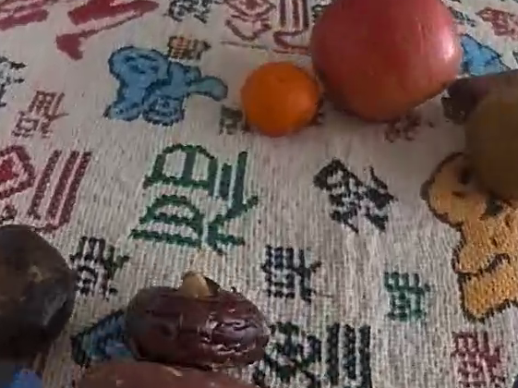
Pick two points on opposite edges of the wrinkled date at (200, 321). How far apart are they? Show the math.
Real size: about 4.0 cm
Edge pixels: (126, 311), (269, 332)
Size in pixels = sqrt((269 - 126)^2 + (332 - 311)^2) = 145 px
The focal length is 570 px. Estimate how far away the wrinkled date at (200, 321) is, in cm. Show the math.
Distance = focal length * real size / size in pixels = 570 * 4.0 / 145 = 15.7 cm
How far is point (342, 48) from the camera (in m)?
0.235
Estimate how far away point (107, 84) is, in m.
0.261
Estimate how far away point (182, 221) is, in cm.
21.4
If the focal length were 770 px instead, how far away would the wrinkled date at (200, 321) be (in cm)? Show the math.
Distance = focal length * real size / size in pixels = 770 * 4.0 / 145 = 21.2 cm
